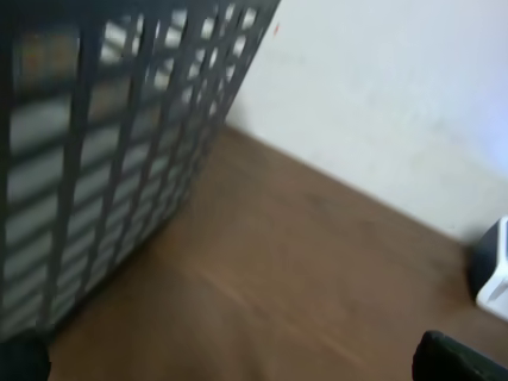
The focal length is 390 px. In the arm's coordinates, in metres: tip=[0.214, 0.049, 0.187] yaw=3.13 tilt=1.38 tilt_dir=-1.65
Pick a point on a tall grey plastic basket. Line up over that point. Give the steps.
Tall grey plastic basket: pixel (37, 107)
Going straight down, the gripper lands: below the picture
Gap right in the picture ≈ -0.068 m
Gap up in the picture ≈ 0.059 m
Picture right, in the arm's axes = (cos(yaw), sin(yaw)) = (cos(3.13), sin(3.13)) = (-1.000, 0.012)
Picture up, in the arm's axes = (-sin(yaw), cos(yaw)) = (-0.012, -1.000)
Move = gap right × picture right + gap up × picture up = -0.068 × (-1.000, 0.012) + 0.059 × (-0.012, -1.000) = (0.067, -0.060) m
Target = tip + move = (0.214, 0.049) + (0.067, -0.060) = (0.281, -0.011) m
Length of the move = √(0.067² + (-0.060)²) = 0.090 m
Lined up to begin with (within 0.02 m)? 0.090 ≥ 0.02, so no
